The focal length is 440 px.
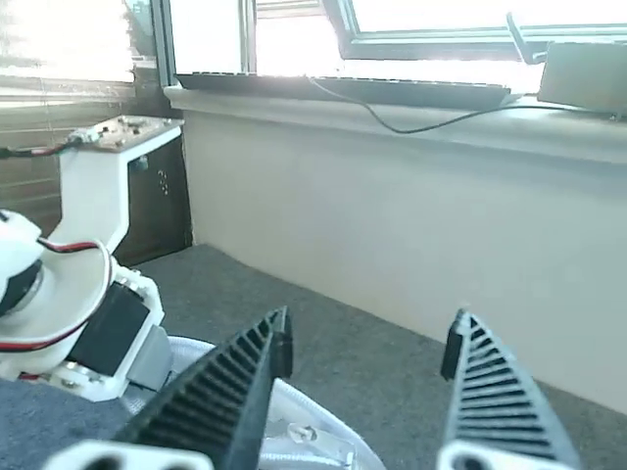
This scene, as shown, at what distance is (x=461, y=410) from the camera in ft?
0.282

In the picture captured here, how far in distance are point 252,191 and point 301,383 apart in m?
0.325

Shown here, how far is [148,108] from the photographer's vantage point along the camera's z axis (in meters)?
0.701

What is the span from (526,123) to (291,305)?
382 millimetres

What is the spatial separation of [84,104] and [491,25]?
0.682m

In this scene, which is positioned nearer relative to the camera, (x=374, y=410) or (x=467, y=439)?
(x=467, y=439)

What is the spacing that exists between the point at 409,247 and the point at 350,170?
121 millimetres

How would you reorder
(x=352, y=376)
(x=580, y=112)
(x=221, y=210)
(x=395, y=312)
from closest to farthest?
(x=580, y=112), (x=352, y=376), (x=395, y=312), (x=221, y=210)

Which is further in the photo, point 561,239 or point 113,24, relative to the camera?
point 113,24

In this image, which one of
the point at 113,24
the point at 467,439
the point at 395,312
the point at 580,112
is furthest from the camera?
the point at 113,24

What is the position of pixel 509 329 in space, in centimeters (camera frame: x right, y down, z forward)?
(20.3, 10.3, 48.7)

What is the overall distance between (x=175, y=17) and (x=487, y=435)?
75.2 cm

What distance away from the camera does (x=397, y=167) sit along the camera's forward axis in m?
0.513

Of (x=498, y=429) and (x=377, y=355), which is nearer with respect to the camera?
(x=498, y=429)

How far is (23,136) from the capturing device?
1.917 feet

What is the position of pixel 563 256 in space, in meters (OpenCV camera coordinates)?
(0.232, 0.020, 0.431)

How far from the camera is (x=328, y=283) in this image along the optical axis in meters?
0.642

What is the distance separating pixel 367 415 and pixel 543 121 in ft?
1.020

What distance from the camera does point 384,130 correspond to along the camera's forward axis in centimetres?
45.5

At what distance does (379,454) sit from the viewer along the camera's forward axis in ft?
1.271

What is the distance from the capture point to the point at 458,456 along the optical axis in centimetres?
7.3

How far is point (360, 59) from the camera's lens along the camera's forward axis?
3.191ft

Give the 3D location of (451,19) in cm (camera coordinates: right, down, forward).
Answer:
(23.5, -40.3, 82.6)
